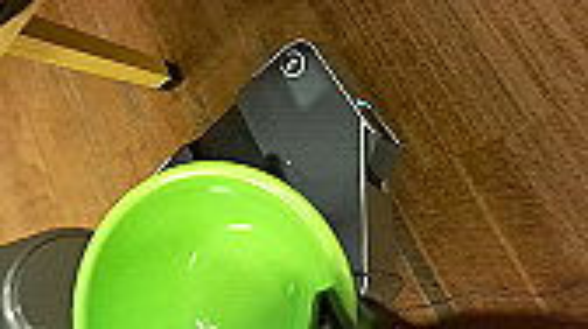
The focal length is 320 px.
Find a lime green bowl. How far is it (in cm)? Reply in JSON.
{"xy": [211, 253], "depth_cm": 18.8}
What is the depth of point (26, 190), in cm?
168.8
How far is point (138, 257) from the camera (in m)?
0.176
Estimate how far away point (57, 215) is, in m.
1.576
